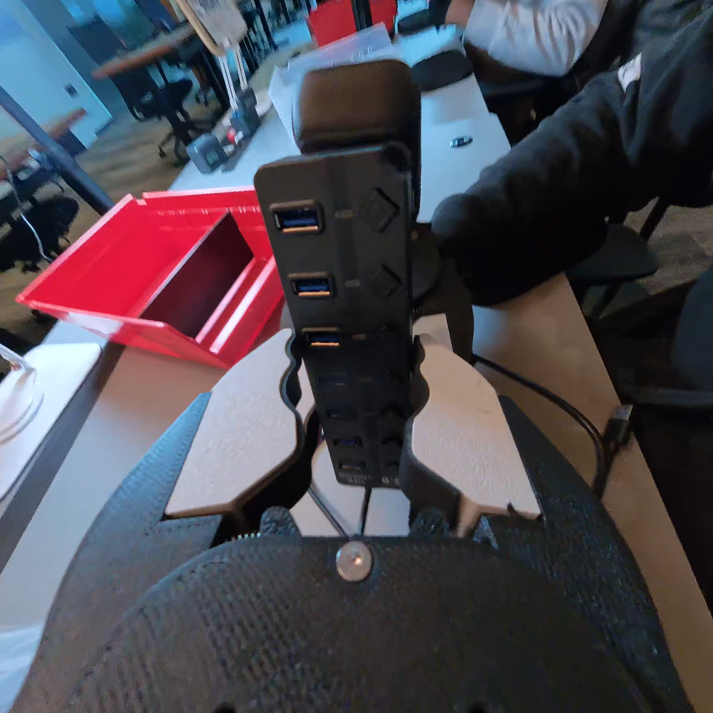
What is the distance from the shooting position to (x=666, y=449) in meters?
0.203

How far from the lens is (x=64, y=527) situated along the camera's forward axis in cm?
29.9

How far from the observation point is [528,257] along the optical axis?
0.298 metres

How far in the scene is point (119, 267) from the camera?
0.451m

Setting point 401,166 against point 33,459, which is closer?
point 401,166

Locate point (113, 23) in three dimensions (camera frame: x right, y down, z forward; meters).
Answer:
(-2.908, -3.981, 3.573)

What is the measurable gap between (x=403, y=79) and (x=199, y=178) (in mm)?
871

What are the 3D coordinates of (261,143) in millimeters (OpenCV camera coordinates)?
(-246, -548, 771)

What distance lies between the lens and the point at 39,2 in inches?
150.53

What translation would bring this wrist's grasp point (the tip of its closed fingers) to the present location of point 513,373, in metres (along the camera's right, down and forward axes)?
(0.136, 0.023, 0.115)

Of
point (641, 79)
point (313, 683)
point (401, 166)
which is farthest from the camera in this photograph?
point (641, 79)

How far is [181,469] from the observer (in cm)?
6.9

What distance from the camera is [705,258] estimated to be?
1.037m

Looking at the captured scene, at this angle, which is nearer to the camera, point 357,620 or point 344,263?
point 357,620

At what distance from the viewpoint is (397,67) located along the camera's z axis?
0.091 metres

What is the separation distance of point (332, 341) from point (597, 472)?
0.218 m

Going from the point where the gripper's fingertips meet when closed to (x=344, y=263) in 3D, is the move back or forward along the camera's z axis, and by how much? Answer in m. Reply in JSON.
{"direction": "back", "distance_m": 0.043}

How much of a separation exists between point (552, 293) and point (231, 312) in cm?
38.0

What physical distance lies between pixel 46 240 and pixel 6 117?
12.275 ft

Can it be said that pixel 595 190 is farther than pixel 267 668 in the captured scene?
Yes

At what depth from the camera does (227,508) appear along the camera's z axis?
61mm

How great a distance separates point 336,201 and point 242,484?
0.081 metres

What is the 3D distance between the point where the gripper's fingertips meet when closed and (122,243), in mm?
496

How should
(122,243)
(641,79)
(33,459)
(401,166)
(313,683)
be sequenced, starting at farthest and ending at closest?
(122,243) > (33,459) > (641,79) > (401,166) > (313,683)

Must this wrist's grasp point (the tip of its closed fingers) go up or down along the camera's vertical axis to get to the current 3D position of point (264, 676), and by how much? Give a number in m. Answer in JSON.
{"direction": "down", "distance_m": 0.050}

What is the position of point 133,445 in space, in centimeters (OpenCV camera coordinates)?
(-24.7, 9.8, 33.2)

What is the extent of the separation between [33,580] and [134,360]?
241mm
